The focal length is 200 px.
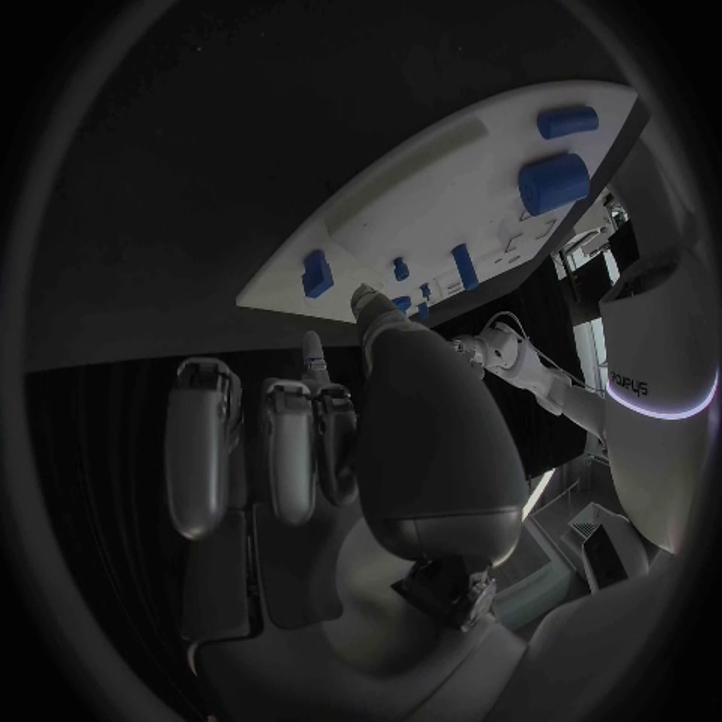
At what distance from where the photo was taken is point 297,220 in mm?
121

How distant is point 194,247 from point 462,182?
0.580 ft

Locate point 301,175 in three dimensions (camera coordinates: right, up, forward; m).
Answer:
(-0.030, 0.083, 0.093)

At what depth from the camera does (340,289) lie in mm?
228

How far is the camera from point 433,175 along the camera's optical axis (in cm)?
9.2

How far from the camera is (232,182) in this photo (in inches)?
3.12

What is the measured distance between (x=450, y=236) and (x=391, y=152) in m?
0.093

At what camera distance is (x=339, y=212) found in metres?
0.113

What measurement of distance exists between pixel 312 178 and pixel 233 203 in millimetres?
47

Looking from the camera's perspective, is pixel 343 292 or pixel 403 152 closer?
pixel 403 152

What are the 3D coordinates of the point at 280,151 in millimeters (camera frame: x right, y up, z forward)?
(-37, 83, 76)

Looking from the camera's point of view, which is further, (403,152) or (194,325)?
(194,325)

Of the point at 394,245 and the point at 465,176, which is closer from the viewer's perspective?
the point at 465,176

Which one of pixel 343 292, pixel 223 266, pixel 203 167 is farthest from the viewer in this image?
pixel 343 292

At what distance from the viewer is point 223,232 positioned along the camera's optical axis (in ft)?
0.341

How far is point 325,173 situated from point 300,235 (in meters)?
0.040

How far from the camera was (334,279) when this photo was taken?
0.200m

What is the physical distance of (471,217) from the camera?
136 mm

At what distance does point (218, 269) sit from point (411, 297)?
0.297 metres

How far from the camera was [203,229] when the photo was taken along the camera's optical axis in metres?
0.094

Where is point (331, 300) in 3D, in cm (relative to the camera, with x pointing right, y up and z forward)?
(-2.9, 5.9, 24.5)

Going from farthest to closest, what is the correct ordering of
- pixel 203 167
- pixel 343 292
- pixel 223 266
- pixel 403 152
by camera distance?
pixel 343 292 → pixel 223 266 → pixel 403 152 → pixel 203 167

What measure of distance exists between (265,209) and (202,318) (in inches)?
5.16
